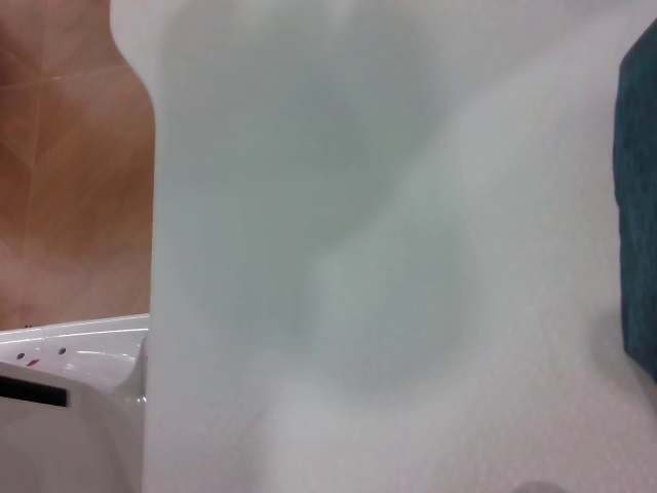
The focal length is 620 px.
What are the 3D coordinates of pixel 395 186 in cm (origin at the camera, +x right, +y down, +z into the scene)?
(2.7, -2.8, 27.8)

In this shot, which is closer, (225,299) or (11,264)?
(225,299)

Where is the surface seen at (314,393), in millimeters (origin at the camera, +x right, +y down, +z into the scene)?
(-9, 60, 258)

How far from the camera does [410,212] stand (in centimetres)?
27.0

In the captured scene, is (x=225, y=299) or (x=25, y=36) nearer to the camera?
(x=225, y=299)

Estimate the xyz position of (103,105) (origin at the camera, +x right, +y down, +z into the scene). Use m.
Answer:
(-0.474, -0.293, 1.280)

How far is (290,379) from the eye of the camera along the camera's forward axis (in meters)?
0.261

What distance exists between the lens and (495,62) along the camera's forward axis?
283mm

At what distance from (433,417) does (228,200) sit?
0.132m

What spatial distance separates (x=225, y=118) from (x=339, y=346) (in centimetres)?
12.4

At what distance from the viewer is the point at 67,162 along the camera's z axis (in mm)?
1256

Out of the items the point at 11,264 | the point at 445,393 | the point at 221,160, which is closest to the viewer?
the point at 445,393

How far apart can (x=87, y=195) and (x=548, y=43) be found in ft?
3.648

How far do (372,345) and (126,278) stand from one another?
991 mm

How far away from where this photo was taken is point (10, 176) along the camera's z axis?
4.161 ft

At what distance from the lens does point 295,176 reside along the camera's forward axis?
283 millimetres

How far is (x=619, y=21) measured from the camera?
0.271m

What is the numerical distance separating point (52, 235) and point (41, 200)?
81 millimetres

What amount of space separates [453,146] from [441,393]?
0.356 ft

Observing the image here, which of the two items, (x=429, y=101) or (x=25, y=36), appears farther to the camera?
(x=25, y=36)

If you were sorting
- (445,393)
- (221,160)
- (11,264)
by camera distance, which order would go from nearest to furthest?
(445,393) → (221,160) → (11,264)

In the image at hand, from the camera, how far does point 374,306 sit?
0.262m

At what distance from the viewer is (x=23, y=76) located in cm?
133.3
